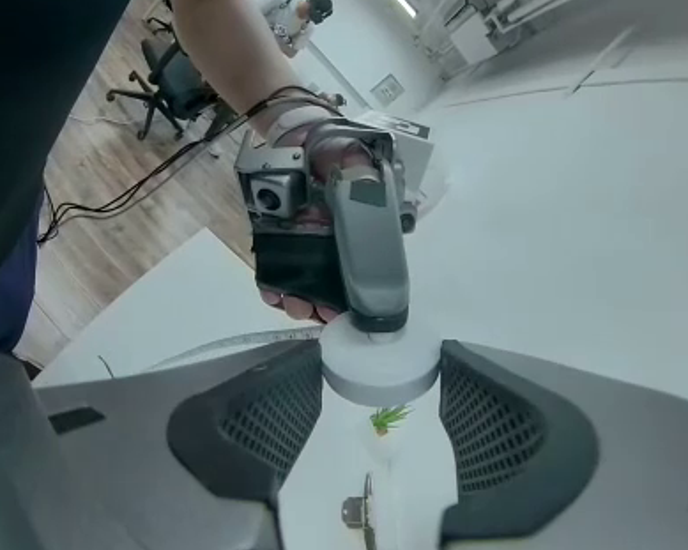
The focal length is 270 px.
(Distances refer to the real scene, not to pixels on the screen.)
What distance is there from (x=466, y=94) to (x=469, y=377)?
11.265ft

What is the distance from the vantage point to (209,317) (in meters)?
0.49

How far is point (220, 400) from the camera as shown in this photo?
69mm

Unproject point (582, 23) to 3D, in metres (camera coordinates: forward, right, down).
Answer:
(1.113, 2.108, -2.128)

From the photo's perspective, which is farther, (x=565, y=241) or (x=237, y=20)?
(x=565, y=241)

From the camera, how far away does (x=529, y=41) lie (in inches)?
72.78

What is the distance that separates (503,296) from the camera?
24.35 inches

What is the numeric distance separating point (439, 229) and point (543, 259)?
0.55 meters

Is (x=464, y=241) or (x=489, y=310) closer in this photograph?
(x=489, y=310)

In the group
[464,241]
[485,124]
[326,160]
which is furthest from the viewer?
[485,124]

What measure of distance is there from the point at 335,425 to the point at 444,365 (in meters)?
0.52

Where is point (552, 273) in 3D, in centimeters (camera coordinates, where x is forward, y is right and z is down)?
(53.0, 49.0, 1.9)

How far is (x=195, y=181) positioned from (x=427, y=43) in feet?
14.11

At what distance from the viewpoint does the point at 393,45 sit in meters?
3.36

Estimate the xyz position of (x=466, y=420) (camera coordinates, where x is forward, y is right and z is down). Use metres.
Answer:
(0.092, 0.043, 0.056)

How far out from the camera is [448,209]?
1145mm

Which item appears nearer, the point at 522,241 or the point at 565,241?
the point at 565,241

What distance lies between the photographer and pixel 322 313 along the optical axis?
16.9 centimetres

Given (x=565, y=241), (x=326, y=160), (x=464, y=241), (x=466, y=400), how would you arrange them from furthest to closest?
(x=464, y=241) → (x=565, y=241) → (x=326, y=160) → (x=466, y=400)

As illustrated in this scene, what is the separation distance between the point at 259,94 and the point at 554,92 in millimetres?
1759

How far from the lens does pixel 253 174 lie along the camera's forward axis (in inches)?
6.91

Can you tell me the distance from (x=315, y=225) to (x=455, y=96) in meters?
3.73

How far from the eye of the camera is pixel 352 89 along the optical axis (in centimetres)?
377.7
